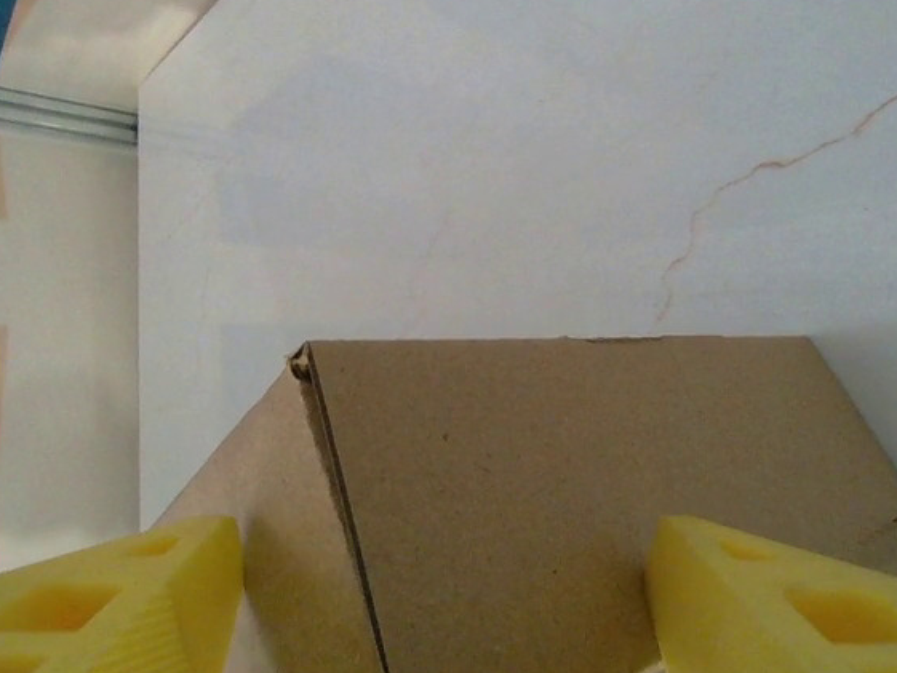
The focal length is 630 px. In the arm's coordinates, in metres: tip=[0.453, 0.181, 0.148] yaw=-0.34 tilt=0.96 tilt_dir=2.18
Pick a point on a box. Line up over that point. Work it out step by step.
Box: at (448, 505)
Spot straight below the gripper: (445, 545)
Gap right in the image ≈ 0.008 m
Gap up in the image ≈ 0.009 m
Image right, in the arm's axes = (cos(yaw), sin(yaw)) = (cos(-0.34), sin(-0.34)) = (0.943, -0.333)
Image up, in the arm's axes = (-sin(yaw), cos(yaw)) = (0.333, 0.943)
Move = gap right * image right + gap up * image up = 0.008 * (0.943, -0.333) + 0.009 * (0.333, 0.943) = (0.011, 0.006) m
New position = tip + move = (0.453, 0.181) + (0.011, 0.006) = (0.464, 0.187) m
Length of the move = sqrt(0.011^2 + 0.006^2) = 0.013 m
Lined up before moving (within 0.02 m)? 0.013 < 0.02, so yes
